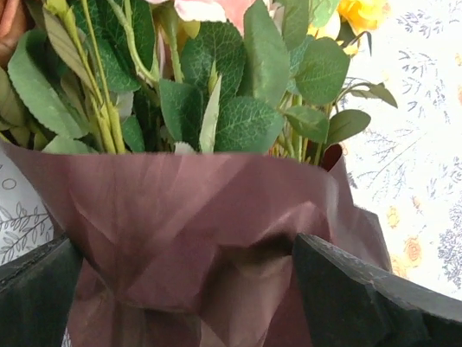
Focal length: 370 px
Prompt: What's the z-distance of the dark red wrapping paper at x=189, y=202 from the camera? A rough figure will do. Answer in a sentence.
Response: From the lens, the dark red wrapping paper at x=189, y=202 is about 124 millimetres away.

